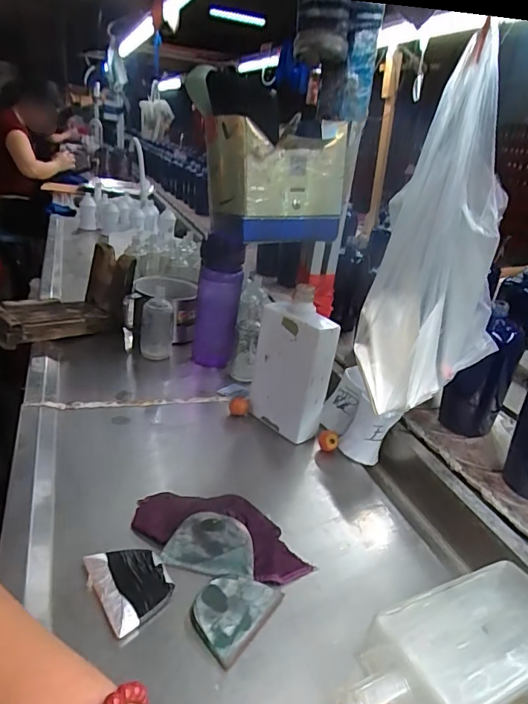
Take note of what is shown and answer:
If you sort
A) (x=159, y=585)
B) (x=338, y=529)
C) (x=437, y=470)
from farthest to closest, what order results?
(x=437, y=470), (x=338, y=529), (x=159, y=585)

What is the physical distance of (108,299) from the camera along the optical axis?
0.949m

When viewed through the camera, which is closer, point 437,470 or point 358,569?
point 358,569

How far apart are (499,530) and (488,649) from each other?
0.166m

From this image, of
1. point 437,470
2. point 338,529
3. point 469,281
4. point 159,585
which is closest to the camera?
point 159,585

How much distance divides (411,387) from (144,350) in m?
0.512

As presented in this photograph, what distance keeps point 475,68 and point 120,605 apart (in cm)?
53.6

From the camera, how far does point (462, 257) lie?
45.9 cm

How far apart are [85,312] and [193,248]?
39.1cm

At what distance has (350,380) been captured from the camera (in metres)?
0.696

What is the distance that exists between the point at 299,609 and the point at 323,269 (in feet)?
1.388

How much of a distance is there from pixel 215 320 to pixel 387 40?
5.556ft

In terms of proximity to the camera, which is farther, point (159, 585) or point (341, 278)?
point (341, 278)

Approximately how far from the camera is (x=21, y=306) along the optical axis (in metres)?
0.878

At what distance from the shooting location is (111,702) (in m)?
0.198

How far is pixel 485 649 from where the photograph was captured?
371 millimetres

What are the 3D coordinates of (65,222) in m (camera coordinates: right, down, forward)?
(-0.740, -0.482, 1.806)

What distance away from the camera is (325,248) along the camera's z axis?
0.651m

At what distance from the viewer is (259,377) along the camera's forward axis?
28.01 inches

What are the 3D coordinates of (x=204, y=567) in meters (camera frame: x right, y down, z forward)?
(-0.055, 0.200, 0.452)

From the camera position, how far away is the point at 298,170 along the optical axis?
579 millimetres

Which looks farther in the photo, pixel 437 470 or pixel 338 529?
pixel 437 470

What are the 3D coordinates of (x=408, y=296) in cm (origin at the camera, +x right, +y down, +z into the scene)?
(13.6, -5.2, 45.8)
